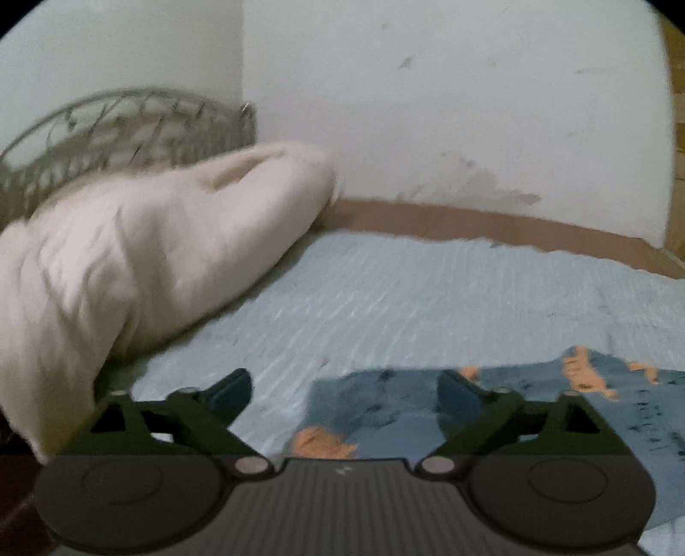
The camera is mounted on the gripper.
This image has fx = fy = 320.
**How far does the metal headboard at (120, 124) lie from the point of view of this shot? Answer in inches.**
Its depth is about 35.6 inches.

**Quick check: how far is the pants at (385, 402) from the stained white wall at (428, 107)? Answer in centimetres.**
Looks like 140.4 centimetres.

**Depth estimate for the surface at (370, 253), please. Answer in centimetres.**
That's 59.7 centimetres.

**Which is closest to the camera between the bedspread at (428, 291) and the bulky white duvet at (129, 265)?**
The bulky white duvet is closer.

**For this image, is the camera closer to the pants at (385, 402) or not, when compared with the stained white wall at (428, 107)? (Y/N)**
Y

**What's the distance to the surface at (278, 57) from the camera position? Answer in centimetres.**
The surface at (278, 57) sits about 135.6 centimetres away.

